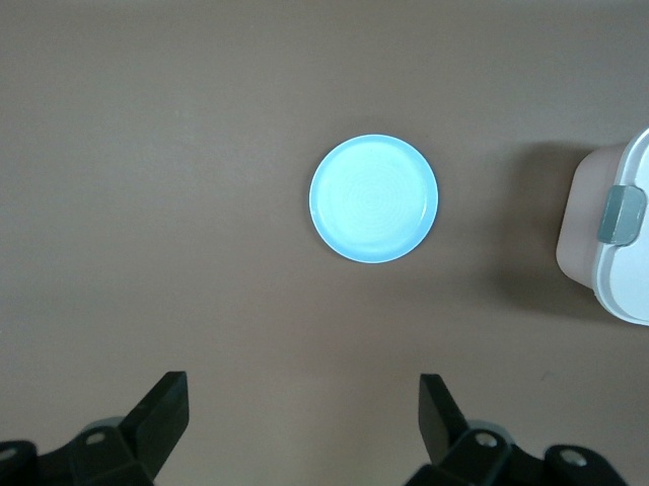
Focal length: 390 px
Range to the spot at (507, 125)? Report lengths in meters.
roughly 0.568 m
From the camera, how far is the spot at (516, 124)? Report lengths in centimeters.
roughly 56.7 cm
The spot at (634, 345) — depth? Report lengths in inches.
roughly 24.1 in
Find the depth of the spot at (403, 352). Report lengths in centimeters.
roughly 62.4 cm
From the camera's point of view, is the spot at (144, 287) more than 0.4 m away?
yes
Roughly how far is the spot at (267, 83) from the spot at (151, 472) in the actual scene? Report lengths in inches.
roughly 21.4 in
